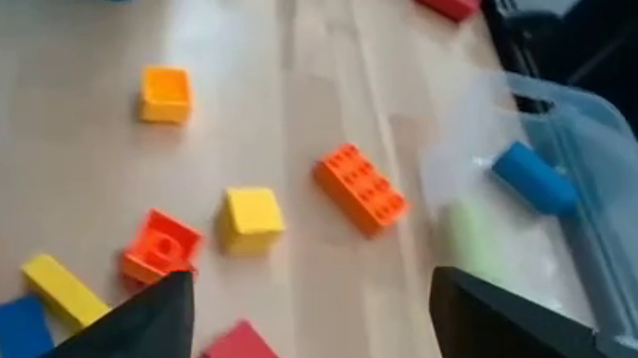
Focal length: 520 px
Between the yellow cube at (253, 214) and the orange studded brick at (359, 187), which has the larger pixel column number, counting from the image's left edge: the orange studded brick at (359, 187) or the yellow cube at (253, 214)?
the orange studded brick
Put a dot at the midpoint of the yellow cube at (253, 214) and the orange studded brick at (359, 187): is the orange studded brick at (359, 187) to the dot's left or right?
right
